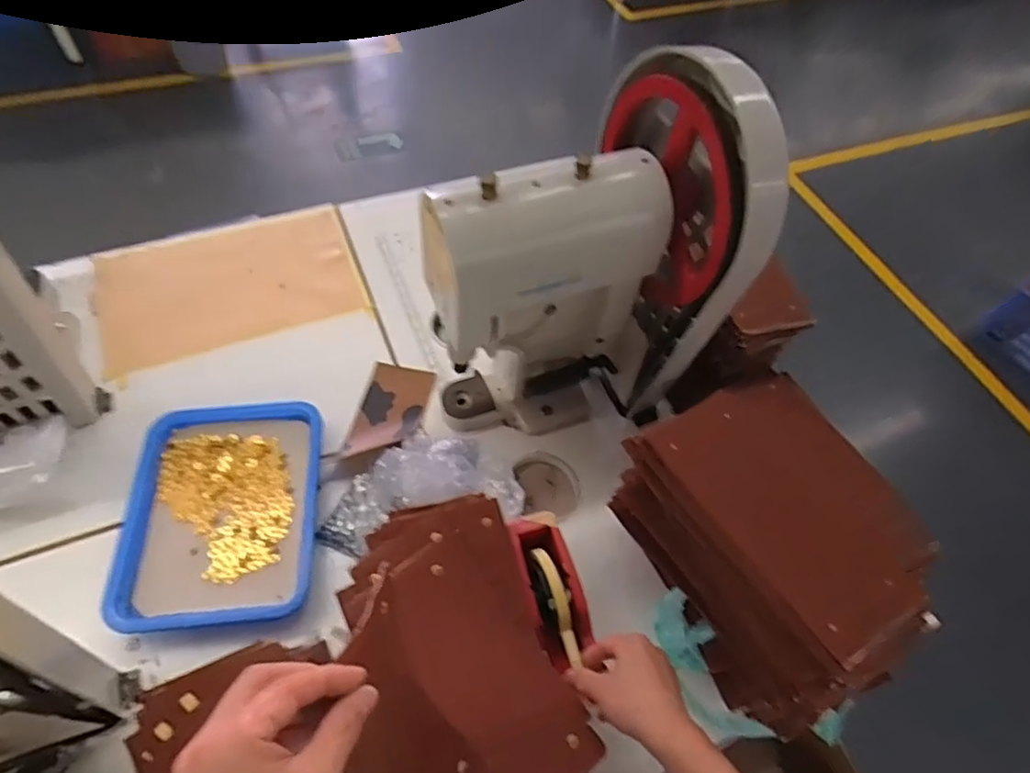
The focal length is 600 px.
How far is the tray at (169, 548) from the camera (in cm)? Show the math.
Edges: (216, 406), (215, 627)
Actual span ≈ 28.1 cm
Span in pixels = √((216 − 215)² + (627 − 406)²) = 221 px
Depth = focal length × actual span / span in pixels = 600 × 28.1 / 221 = 76.3 cm
